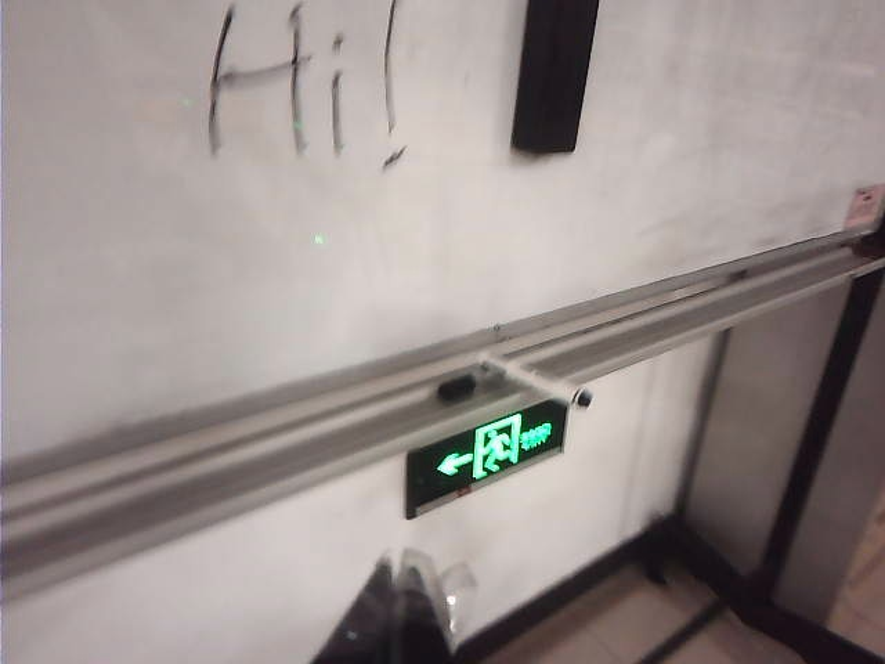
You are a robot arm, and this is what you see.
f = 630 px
<question>How far is the black eraser at [459, 388] in front of your fingers, counting only the gripper's forward direction? Measure in centimeters. Roughly is fine.</question>
<answer>Approximately 39cm.</answer>
<question>How far is the whiteboard at [183, 280] in front of your fingers, counting only the gripper's forward direction? Measure in centimeters. Roughly is fine.</question>
<answer>29cm more.</answer>
<question>Need the left-right offset of the black eraser at [459, 388] wrt the fingertips. Measure in centimeters. Roughly is fine.</question>
<answer>1cm right, more or less.</answer>
<question>Is the whiteboard at [183, 280] rightward of where the gripper currently is? Reply YES or NO.</question>
<answer>NO</answer>
